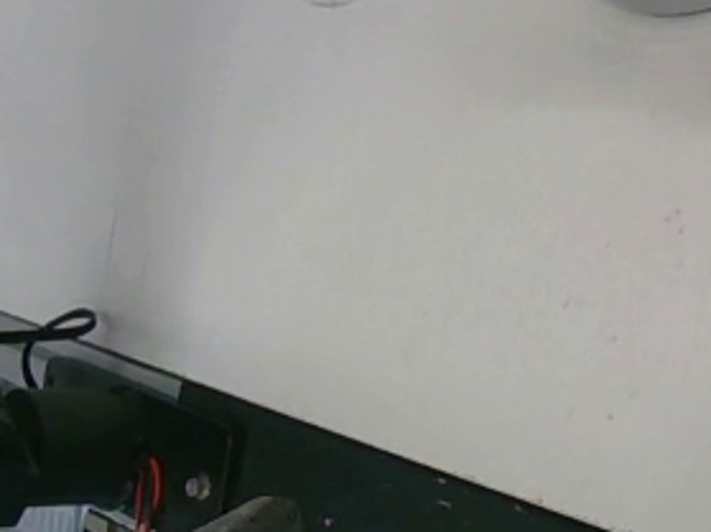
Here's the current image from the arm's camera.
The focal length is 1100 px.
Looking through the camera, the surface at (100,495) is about 62.9 cm away.
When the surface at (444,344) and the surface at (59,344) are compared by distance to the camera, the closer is the surface at (444,344).
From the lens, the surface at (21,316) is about 77.5 cm away.
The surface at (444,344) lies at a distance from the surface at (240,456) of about 15.3 cm.
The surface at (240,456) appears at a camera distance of 57.6 cm.
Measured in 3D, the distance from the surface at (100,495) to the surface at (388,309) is 22.1 cm.
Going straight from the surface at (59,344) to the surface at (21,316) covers 6.1 cm.
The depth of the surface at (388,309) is 50.3 cm.
